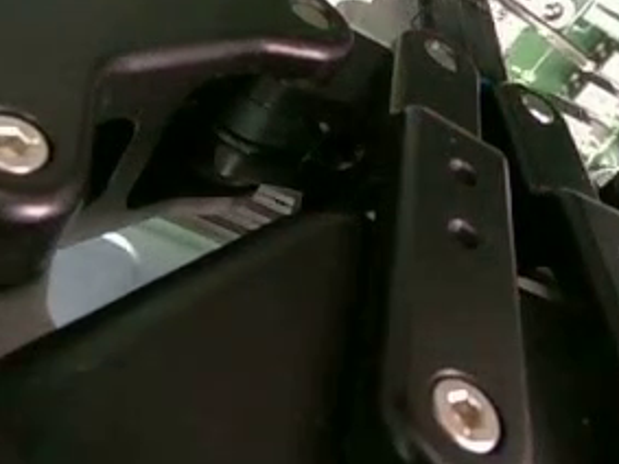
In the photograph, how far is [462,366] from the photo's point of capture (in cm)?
7.3

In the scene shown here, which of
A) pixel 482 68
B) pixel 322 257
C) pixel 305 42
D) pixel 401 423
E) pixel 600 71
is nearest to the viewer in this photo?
pixel 401 423

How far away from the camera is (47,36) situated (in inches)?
3.47

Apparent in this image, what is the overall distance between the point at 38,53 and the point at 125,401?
38 mm

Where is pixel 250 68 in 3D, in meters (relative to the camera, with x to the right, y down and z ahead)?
(-0.007, -0.020, 0.106)

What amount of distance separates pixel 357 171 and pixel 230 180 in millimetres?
18

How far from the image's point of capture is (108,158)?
99 mm

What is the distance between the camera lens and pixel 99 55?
3.52 inches

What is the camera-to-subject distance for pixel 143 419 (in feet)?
0.215

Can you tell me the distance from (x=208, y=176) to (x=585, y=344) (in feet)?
0.172

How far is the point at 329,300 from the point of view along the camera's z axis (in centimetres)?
8.4

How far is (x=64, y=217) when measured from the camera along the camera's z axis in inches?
3.01

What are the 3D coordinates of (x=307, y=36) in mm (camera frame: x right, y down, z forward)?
(0, -25, 111)

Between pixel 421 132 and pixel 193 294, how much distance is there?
37 millimetres

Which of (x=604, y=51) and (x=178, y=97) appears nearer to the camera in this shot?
(x=178, y=97)

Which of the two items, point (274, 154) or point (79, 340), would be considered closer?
point (79, 340)

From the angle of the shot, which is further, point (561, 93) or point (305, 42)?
point (561, 93)

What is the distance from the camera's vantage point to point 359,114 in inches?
4.67

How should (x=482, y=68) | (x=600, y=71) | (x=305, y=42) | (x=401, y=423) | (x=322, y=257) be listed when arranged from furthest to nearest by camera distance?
(x=600, y=71) > (x=482, y=68) > (x=305, y=42) > (x=322, y=257) > (x=401, y=423)

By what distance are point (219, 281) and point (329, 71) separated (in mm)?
44

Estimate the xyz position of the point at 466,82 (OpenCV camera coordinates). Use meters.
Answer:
(0.023, -0.022, 0.123)

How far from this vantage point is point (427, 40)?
0.127 m
